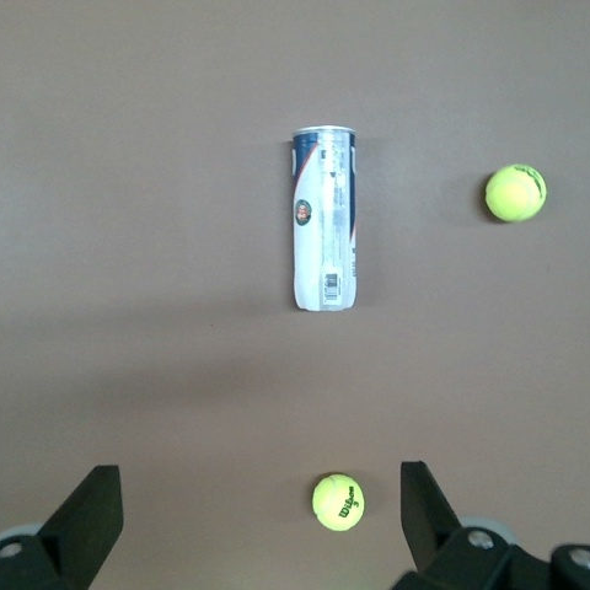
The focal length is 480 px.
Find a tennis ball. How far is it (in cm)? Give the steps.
Position in the image: (337, 498)
Edges: (338, 475), (338, 530)
Size in pixels = 530 - 475 = 55 px
Real size ~ 6.7 cm
Depth = focal length * real size / size in pixels = 480 * 6.7 / 55 = 58.5 cm
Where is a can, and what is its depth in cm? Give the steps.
Position in the image: (323, 150)
Edges: (323, 125), (325, 310)
Size in pixels = sqrt((325 - 323)**2 + (310 - 125)**2) = 185 px
Real size ~ 21.0 cm
Depth = focal length * real size / size in pixels = 480 * 21.0 / 185 = 54.5 cm
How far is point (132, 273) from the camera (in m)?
0.62
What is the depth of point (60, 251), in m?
0.62
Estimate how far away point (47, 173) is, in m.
0.60
